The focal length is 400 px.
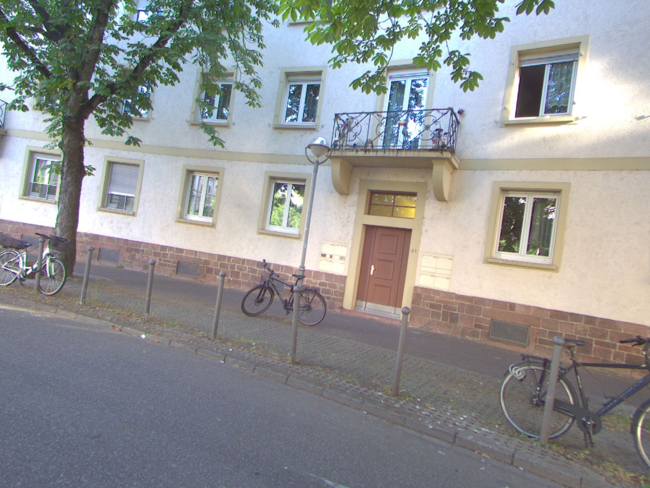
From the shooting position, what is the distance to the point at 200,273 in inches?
487

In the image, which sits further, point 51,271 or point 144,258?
point 144,258

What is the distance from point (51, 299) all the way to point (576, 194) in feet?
34.1

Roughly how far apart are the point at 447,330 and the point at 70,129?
957cm

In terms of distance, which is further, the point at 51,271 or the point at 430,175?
the point at 430,175

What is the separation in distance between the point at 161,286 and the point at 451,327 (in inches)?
303

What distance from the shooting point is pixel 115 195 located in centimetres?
1369

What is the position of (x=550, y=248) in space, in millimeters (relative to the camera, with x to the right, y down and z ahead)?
(4778, 88, 8405)

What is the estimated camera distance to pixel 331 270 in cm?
1083

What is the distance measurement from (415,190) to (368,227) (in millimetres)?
1582

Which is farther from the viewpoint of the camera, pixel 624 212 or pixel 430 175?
pixel 430 175

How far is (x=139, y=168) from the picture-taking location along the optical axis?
13296mm

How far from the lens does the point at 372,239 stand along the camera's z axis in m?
10.6

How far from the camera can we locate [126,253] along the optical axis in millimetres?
13207

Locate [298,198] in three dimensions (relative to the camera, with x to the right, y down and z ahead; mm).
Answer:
(-924, -1517, 14048)

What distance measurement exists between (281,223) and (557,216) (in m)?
7.38

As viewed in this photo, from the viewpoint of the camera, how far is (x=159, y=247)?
12.9m

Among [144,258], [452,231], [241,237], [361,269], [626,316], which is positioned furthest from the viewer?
[144,258]

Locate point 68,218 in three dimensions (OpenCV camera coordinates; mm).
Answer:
(-6123, -576, 9715)

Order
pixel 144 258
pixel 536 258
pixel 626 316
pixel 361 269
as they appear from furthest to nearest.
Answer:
1. pixel 144 258
2. pixel 361 269
3. pixel 536 258
4. pixel 626 316

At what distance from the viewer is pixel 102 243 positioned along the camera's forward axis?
44.1 ft

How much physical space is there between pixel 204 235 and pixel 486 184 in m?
8.20

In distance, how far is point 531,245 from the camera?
8.73 m
